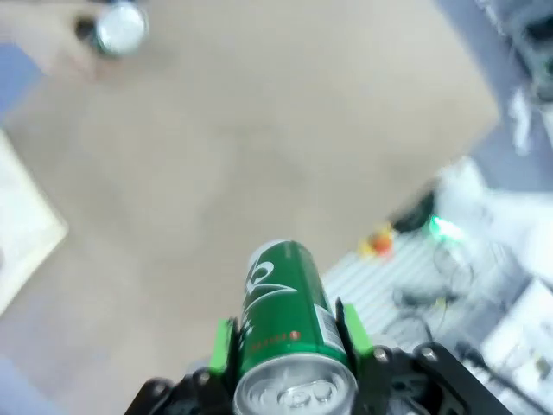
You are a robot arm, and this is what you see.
Please determine whether the green can seen at x=285, y=294 is closer to the camera than point x=232, y=68. Yes or no?
Yes.
Are the camera and point x=177, y=287 separated by more than 97 cm? Yes or no?
No.
In this image, is point x=429, y=174 over 30 cm away from the camera? Yes or no?
Yes.
How far back from the lens is point x=149, y=290?
48.6 cm.
How far are the green can seen at x=285, y=294 and point x=83, y=396 from each other?
61.7 cm.
